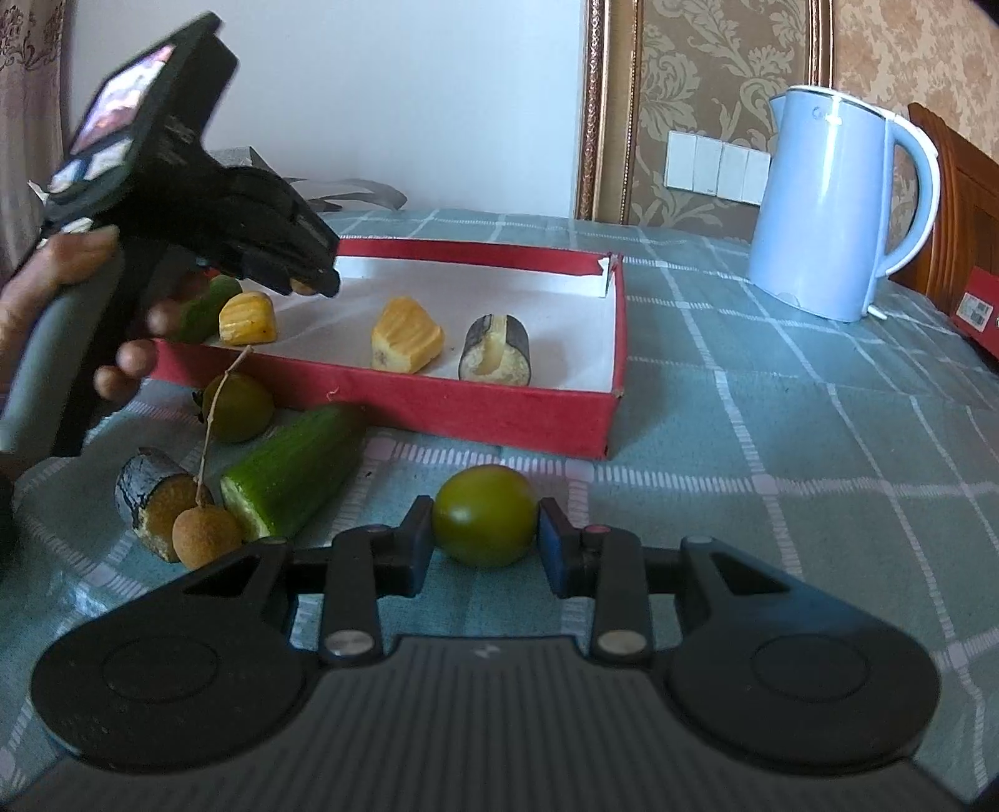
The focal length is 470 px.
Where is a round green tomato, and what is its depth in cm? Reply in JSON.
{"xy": [487, 506], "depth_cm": 12.6}
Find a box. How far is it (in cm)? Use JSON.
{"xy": [567, 297], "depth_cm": 33.7}
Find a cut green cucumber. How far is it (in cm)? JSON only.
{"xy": [275, 489], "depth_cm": 14.8}
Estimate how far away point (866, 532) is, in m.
0.156
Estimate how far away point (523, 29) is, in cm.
57.9
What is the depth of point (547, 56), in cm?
60.1
